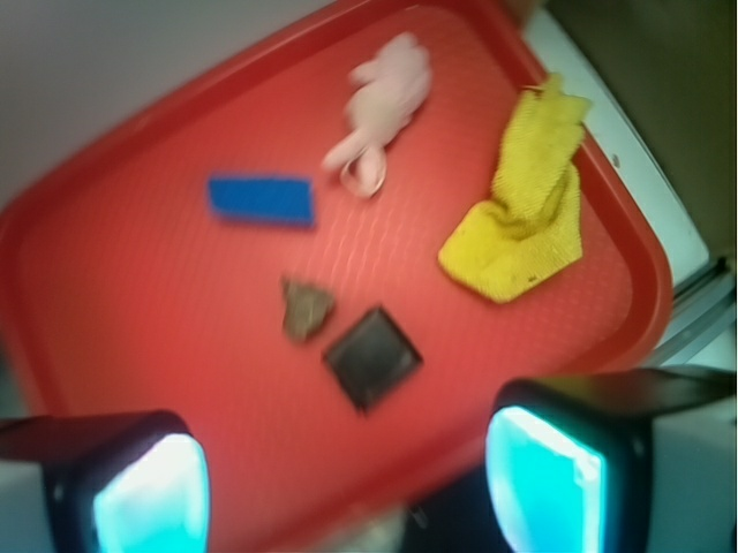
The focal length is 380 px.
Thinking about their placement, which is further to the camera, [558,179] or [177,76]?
[177,76]

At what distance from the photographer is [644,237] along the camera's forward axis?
23.4 cm

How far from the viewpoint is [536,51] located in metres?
0.27

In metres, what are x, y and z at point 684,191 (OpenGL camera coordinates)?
(0.237, 0.064, -0.249)

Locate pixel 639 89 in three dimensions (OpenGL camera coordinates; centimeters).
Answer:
(19.9, 13.3, -24.1)

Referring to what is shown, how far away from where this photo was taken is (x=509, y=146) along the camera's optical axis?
224 mm

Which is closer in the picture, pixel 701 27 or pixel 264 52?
pixel 701 27

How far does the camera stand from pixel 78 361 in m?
0.26

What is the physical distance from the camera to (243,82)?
0.858 ft

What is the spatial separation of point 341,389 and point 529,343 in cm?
12.6

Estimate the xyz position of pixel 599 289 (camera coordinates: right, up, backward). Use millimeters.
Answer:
(165, -5, -245)

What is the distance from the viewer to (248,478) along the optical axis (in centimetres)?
24.7

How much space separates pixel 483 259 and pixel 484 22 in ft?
0.55

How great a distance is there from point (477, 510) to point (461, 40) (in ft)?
1.05

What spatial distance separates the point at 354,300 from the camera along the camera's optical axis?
25.2 centimetres

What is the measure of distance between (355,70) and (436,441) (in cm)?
24.8

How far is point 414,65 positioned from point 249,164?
12.8 cm

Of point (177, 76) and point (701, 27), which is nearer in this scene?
point (701, 27)

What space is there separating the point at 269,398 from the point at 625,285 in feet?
0.82

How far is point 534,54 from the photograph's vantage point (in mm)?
242

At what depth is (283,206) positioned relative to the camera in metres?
0.25
